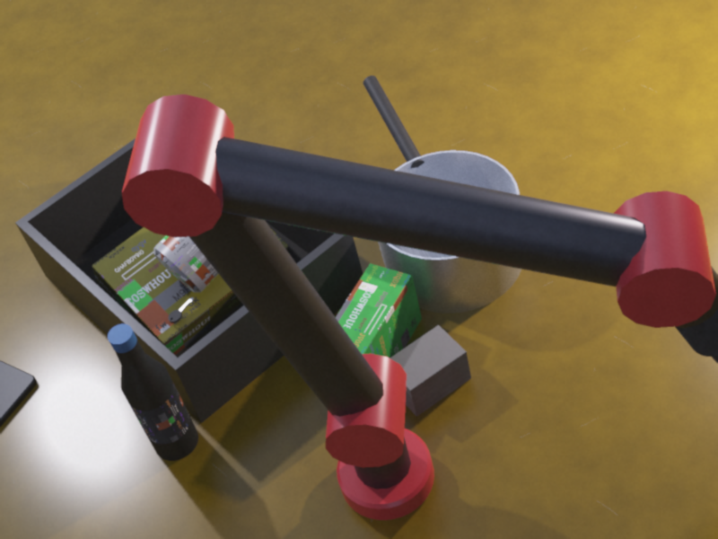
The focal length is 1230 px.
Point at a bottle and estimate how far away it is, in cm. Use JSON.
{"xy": [153, 397], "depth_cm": 149.8}
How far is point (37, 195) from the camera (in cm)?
198.4
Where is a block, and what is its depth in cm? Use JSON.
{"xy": [432, 368], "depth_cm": 154.8}
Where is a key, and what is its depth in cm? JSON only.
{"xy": [178, 313], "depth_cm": 165.8}
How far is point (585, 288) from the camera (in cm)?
166.2
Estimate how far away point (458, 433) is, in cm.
154.8
